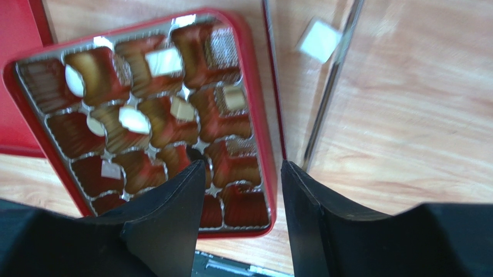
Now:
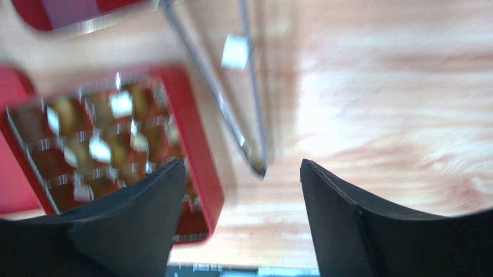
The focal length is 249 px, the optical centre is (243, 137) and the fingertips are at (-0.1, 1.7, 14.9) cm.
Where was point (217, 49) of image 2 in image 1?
[294, 27]
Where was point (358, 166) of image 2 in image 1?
[395, 198]
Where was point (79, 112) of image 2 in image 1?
[107, 70]
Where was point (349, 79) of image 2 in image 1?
[430, 111]
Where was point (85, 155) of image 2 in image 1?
[113, 124]
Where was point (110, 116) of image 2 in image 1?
[148, 77]
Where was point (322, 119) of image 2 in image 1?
[380, 144]
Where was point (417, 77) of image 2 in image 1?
out of view
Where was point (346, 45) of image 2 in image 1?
[447, 73]
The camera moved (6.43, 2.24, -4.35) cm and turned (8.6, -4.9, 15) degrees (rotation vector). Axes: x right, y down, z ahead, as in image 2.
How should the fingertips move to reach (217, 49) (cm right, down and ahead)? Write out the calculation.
In image 1: (294, 27)
Lens distortion: small
Without the rotation = (294, 27) rotated by (-8.6, 4.9, -15) degrees = (288, 56)
Parallax in x = 288 - 217 = 71 px
Pixels from centre = 288 - 243 = 45 px
Depth = (focal length * move right - pixels from centre * move ahead) / parallax = (249 * 6.43 - 45 * (-4.35)) / 71 = (1601.07 - (-195.75)) / 71 = 1796.82 / 71 = 25.3 cm
Right of the camera = (x - centre x) * depth / focal length = (217 - 243) * 25.3 / 249 = -2.6 cm
Down from the camera = (y - centre y) * depth / focal length = (49 - 137) * 25.3 / 249 = -8.9 cm
Offset = (right, down, depth) - fingertips = (-2.6, -8.9, 25.3) - (-0.1, 1.7, 14.9) = (-2.5, -10.6, 10.4) cm
Is that point where the fingertips would close? no
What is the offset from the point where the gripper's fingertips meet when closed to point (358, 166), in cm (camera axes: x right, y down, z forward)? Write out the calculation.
In image 1: (395, 198)
Lens distortion: small
Without the rotation = (395, 198) rotated by (-8.6, 4.9, -15) degrees = (450, 194)
Parallax in x = 450 - 358 = 92 px
Pixels from centre = 450 - 243 = 207 px
Depth = (focal length * move right - pixels from centre * move ahead) / parallax = (249 * 6.43 - 207 * (-4.35)) / 92 = (1601.07 - (-900.45)) / 92 = 2501.52 / 92 = 27.2 cm
Right of the camera = (x - centre x) * depth / focal length = (358 - 243) * 27.2 / 249 = 12.6 cm
Down from the camera = (y - centre y) * depth / focal length = (166 - 137) * 27.2 / 249 = 3.2 cm
Offset = (right, down, depth) - fingertips = (12.6, 3.2, 27.2) - (-0.1, 1.7, 14.9) = (12.7, 1.5, 12.3) cm
Is that point where the fingertips would close? no
